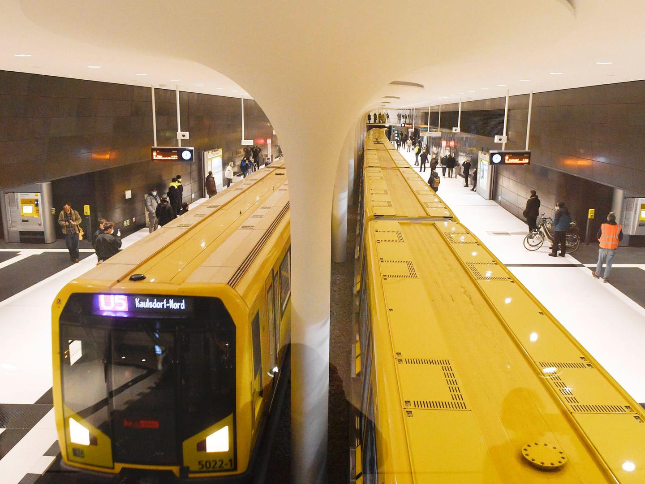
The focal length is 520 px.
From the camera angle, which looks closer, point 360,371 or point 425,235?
point 360,371

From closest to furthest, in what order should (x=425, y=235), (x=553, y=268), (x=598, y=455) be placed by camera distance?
(x=598, y=455) < (x=425, y=235) < (x=553, y=268)

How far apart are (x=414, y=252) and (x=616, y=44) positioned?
9.27ft

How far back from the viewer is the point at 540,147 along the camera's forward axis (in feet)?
49.5

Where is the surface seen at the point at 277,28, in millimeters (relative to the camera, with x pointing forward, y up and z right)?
(3653, 1510, -317)

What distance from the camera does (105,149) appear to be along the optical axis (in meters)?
13.3

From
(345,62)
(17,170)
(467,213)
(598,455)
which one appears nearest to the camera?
(598,455)

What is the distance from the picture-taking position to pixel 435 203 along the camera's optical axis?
8874mm

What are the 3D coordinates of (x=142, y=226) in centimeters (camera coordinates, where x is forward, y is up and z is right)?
(1744, 50, -605)

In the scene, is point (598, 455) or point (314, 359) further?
point (314, 359)

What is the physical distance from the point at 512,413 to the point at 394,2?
251 cm

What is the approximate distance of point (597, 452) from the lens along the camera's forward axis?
2141 mm

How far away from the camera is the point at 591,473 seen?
2054 millimetres

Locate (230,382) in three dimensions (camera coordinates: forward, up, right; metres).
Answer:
(4.35, -1.18, -0.78)

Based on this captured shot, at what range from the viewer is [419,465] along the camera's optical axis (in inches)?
86.8

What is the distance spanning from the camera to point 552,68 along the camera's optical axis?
7.50 m

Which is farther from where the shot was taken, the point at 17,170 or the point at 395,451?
the point at 17,170

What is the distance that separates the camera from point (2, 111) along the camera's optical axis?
30.9 ft

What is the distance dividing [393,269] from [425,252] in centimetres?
90

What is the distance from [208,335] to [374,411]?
171cm

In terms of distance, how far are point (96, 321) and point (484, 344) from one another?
10.4ft

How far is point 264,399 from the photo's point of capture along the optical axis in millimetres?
5289

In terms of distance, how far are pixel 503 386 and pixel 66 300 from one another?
3560 millimetres
